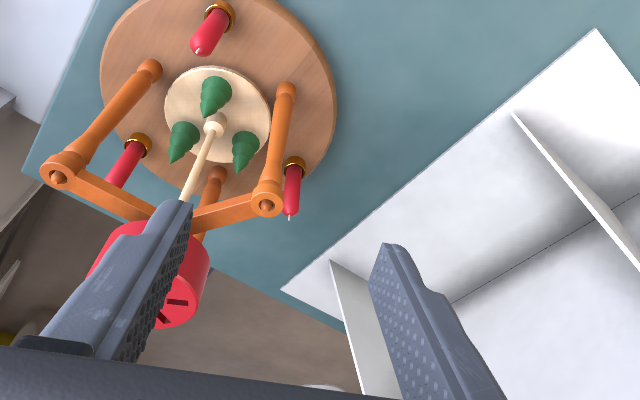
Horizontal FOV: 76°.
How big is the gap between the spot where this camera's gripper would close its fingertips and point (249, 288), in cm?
170.2

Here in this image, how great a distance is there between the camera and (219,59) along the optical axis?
0.319 m

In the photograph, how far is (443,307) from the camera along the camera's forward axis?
0.394 ft

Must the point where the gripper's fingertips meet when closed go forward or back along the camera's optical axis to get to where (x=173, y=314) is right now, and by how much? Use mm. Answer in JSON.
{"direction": "forward", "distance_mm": 56}

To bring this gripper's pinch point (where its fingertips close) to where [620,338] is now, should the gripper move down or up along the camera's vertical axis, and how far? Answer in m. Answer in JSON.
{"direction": "down", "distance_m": 0.077}

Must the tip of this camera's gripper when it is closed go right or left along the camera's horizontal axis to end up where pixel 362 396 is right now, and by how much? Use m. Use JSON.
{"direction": "right", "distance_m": 0.019}

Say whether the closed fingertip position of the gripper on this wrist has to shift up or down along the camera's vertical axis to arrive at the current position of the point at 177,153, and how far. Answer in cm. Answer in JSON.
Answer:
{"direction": "up", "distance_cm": 5.3}

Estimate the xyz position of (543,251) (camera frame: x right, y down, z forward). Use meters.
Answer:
(0.258, 0.059, 0.469)

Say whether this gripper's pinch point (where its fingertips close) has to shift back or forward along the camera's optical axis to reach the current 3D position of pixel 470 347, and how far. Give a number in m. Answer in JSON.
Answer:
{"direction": "back", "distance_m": 0.046}

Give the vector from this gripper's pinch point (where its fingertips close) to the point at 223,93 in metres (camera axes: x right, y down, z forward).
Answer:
(-0.059, -0.097, 0.153)

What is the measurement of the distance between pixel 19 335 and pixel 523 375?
7.016 feet

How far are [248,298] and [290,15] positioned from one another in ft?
5.442

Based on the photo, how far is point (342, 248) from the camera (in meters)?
0.475

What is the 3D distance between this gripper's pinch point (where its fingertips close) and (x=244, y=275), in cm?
37.8

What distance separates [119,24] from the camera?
303 millimetres

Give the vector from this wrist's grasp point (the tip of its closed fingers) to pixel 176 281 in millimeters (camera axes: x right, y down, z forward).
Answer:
(-55, 21, 40)

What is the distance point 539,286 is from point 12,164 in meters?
0.848

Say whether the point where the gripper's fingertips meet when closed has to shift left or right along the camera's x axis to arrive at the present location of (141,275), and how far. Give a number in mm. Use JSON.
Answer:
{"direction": "left", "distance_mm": 30}

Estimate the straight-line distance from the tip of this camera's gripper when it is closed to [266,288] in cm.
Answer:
39.3

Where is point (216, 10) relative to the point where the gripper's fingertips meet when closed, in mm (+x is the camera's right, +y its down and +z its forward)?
(-59, -149, 132)
